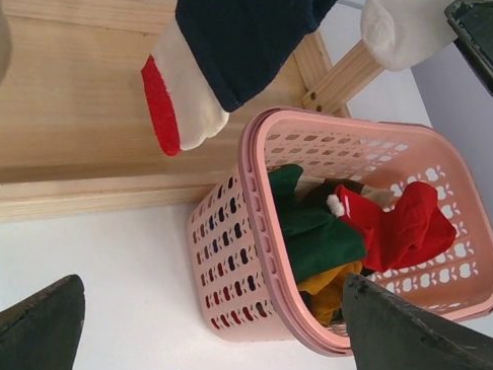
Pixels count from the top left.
<question>Viewing the camera frame through a mirror by mistake, on which side of the gripper would the sock seen at column 407, row 31 seem to be, right or left?</question>
<answer>Left</answer>
<question>Which way, left or right, should a helper shove the sock seen at column 407, row 31, as seen by the camera, so the gap between it and the gripper shrinks?</question>
<answer>Left</answer>
<question>With x growing to the right, is centre_x minus the basket seen at column 383, row 154's x less than zero?</question>
<answer>Yes</answer>
